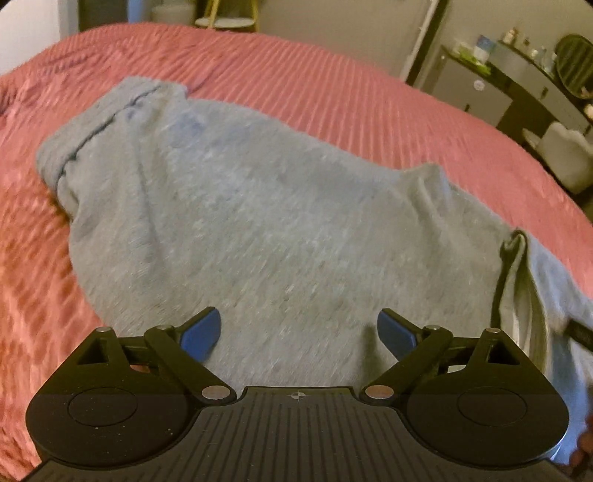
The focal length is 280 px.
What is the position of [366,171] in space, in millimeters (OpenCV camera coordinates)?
(61, -64, 231)

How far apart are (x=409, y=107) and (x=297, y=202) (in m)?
0.342

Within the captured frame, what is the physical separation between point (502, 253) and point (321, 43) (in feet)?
5.934

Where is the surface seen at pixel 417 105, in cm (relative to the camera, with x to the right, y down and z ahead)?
(21.2, -24.6, 41.1)

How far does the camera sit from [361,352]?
0.155 meters

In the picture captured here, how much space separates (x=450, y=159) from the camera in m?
0.330

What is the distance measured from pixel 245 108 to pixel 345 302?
196mm

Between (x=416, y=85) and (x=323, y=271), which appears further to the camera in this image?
(x=416, y=85)

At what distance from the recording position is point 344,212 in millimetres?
204

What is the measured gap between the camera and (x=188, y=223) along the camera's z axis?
0.555 ft

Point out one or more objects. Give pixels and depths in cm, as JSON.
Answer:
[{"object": "pants", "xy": [259, 223], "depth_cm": 18.2}, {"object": "bedspread", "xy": [334, 85], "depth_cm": 38.9}]

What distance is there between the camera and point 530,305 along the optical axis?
174 millimetres

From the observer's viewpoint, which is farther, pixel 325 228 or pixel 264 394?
pixel 325 228

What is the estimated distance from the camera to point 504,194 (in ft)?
1.056

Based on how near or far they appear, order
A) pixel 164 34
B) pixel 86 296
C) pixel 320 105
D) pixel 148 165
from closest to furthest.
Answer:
1. pixel 86 296
2. pixel 148 165
3. pixel 320 105
4. pixel 164 34

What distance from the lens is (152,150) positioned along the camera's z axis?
7.48 inches

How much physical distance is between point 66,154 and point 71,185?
4.2 centimetres

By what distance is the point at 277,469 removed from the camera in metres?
0.039
